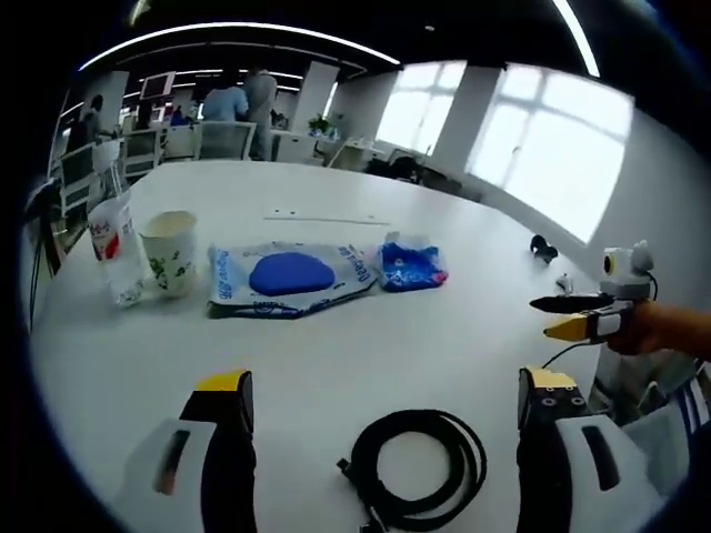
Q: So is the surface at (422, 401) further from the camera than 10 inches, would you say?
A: No
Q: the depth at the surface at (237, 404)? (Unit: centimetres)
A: About 6.8 centimetres
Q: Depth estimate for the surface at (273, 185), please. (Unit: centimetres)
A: About 57.6 centimetres
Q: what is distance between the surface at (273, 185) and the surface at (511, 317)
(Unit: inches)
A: About 25.8 inches
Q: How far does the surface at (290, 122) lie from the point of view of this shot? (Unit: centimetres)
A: About 441.9 centimetres
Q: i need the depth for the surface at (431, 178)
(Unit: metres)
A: About 2.588 metres
